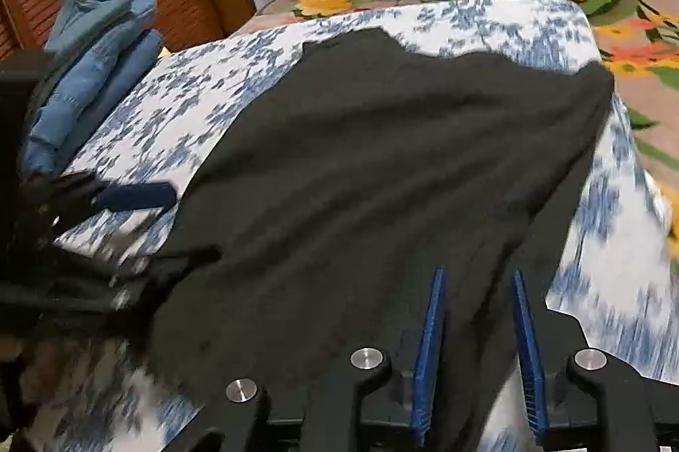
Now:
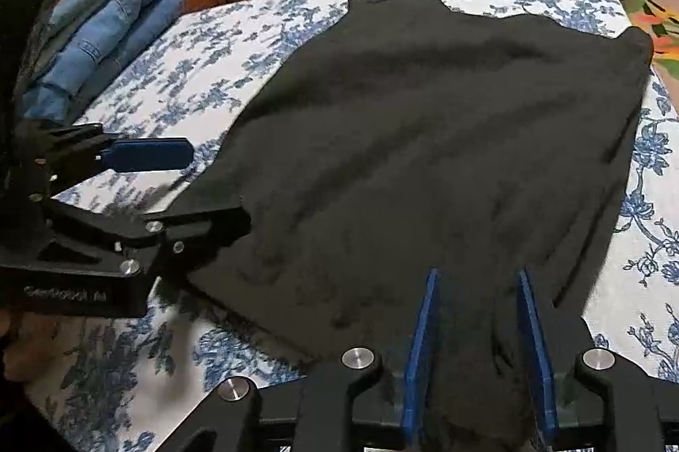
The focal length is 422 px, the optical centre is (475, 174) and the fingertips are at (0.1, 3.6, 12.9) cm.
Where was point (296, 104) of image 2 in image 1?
[253, 158]
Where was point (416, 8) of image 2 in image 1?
[370, 49]
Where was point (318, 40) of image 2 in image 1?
[274, 89]
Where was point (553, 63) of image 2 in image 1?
[501, 107]
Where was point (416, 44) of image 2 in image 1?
[368, 90]
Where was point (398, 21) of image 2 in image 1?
[351, 66]
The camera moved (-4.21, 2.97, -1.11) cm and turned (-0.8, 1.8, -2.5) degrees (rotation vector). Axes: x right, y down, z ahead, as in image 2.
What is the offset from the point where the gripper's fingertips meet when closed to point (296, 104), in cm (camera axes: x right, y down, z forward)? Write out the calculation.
Same point in image 1: (253, 158)
Lens distortion: too large to triangulate
Depth by eye ≈ 23.6 cm
Right of the camera ≈ -10.8 cm
Down from the camera ≈ -4.2 cm
From the fingertips = (right, down, depth) - fingertips = (-10.8, -4.2, 23.6) - (0.1, 3.6, 12.9) = (-10.9, -7.8, 10.7) cm
Between the fingers? no
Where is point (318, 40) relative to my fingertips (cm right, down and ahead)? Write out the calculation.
Same point in image 1: (274, 89)
Lens distortion: too large to triangulate
Depth by eye ≈ 26.9 cm
Right of the camera ≈ -11.0 cm
Down from the camera ≈ -9.4 cm
From the fingertips = (right, down, depth) - fingertips = (-11.0, -9.4, 26.9) - (0.1, 3.6, 12.9) = (-11.1, -13.0, 14.0) cm
Between the fingers? no
